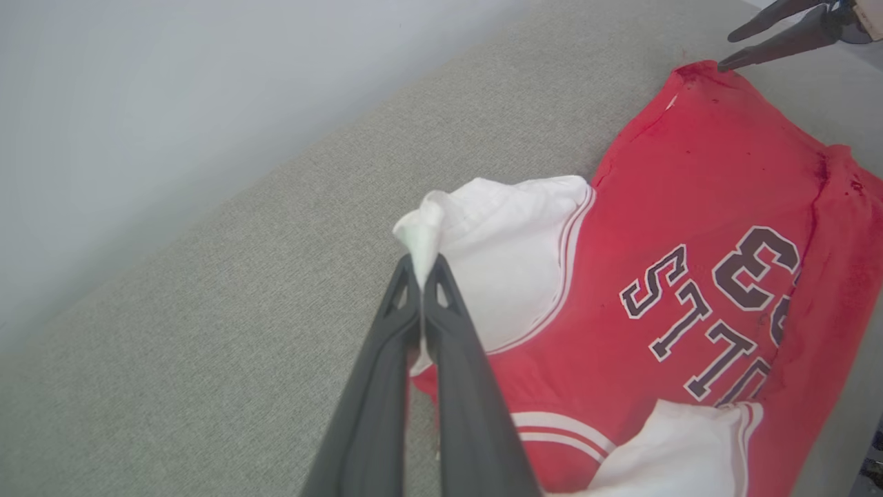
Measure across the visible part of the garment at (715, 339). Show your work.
True size ≈ 25.3 cm
Edge pixels: (601, 163), (799, 467)
Apparent size = sqrt((799 - 601)^2 + (467 - 163)^2) = 363 px
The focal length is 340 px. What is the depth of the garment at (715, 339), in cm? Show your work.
Distance = focal length * true size / apparent size = 340 * 25.3 / 363 = 23.7 cm
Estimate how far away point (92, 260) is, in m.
0.403
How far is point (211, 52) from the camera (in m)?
0.355
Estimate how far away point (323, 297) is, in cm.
26.4
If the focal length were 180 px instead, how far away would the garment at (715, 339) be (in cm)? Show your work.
Distance = focal length * true size / apparent size = 180 * 25.3 / 363 = 12.5 cm
